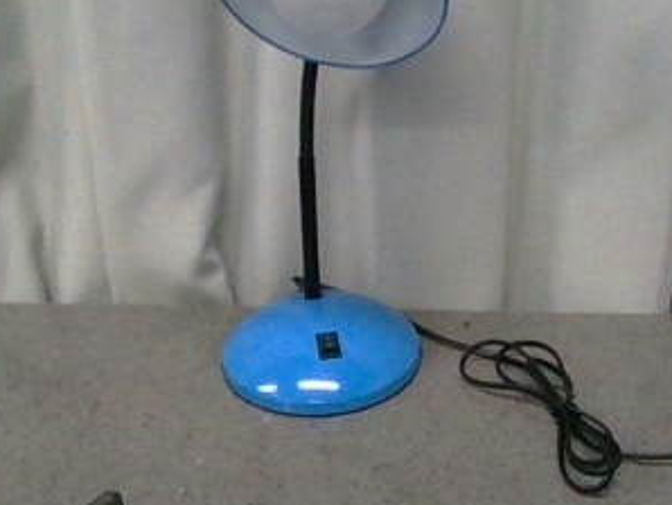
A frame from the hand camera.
For this image, determine the depth of the spot at (x=560, y=165). In inches, please. Tell me briefly. About 25.4 inches.
For this image, determine the depth of the spot at (x=305, y=98). In inches, please. Tell me briefly. About 23.2 inches.
For this image, determine the depth of the spot at (x=84, y=122). In inches, please. Tell me briefly. About 25.9 inches.
For this image, determine the depth of the spot at (x=80, y=395). In inches, please. Tell me briefly. About 24.2 inches.
For this image, determine the depth of the spot at (x=357, y=481). In inches, please. Tell me briefly. About 20.4 inches.
For this image, determine the depth of the spot at (x=422, y=237). In inches, please. Tell me briefly. About 26.3 inches.
Depth estimate for the spot at (x=62, y=226), please. In inches, please. Tell me briefly. I'd estimate 28.2 inches.
Measure the spot at (x=422, y=237) to the spot at (x=84, y=122), straight line. In inches, please. Tell me briefly. About 10.0 inches.
